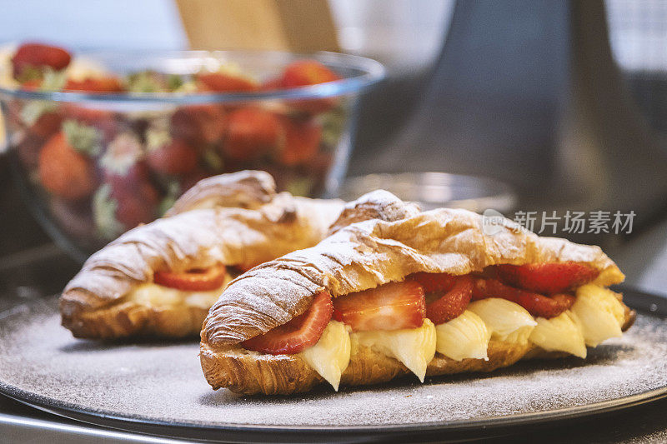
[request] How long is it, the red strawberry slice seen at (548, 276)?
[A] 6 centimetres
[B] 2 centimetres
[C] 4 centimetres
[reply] C
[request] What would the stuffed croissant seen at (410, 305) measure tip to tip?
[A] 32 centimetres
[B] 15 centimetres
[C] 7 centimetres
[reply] B
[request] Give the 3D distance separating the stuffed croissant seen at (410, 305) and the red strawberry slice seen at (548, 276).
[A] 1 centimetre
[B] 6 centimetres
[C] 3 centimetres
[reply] B
